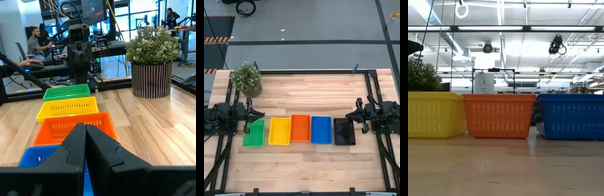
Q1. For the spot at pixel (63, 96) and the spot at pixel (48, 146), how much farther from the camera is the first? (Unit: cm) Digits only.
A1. 24.5

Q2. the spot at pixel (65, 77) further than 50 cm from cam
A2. yes

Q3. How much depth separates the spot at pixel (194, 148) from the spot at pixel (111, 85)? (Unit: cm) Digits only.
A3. 36.8

